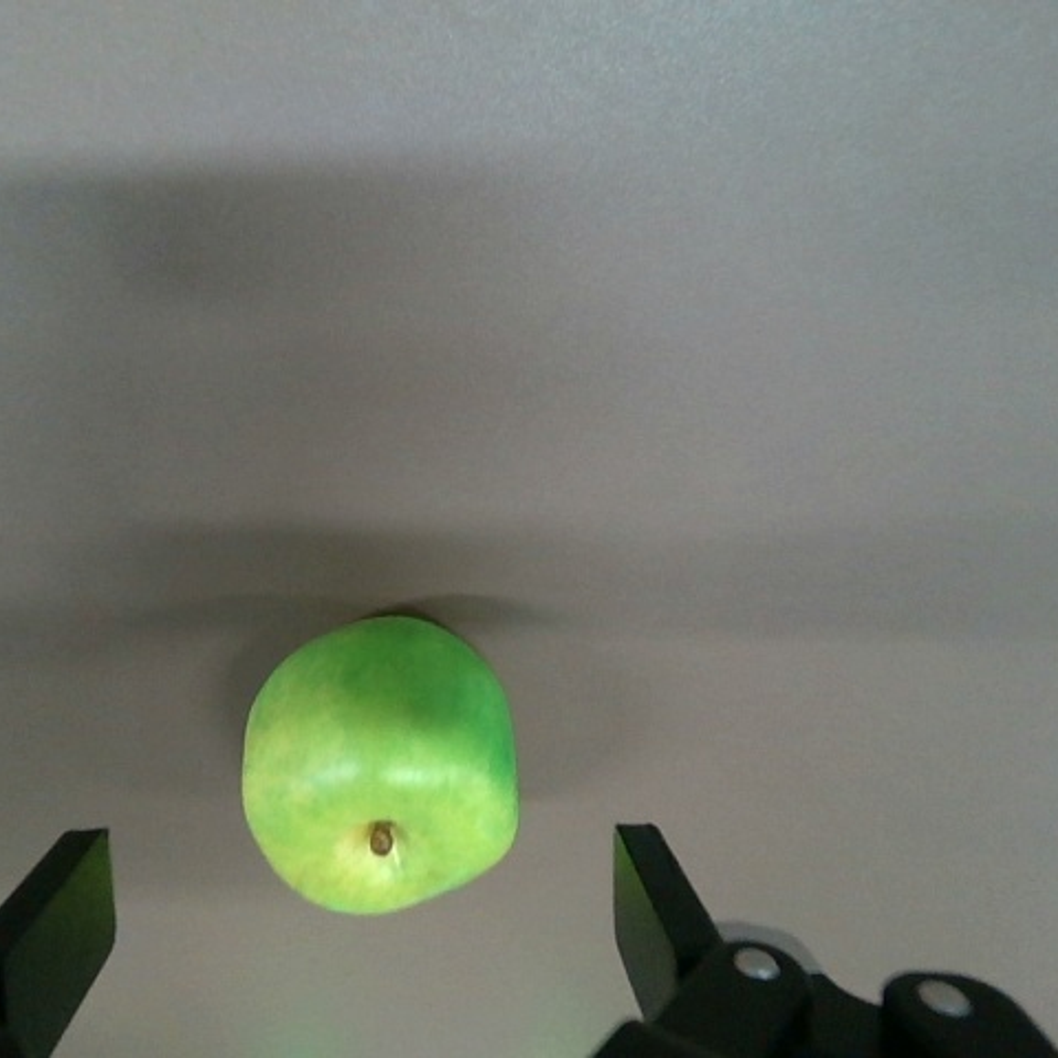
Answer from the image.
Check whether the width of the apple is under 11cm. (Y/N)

Y

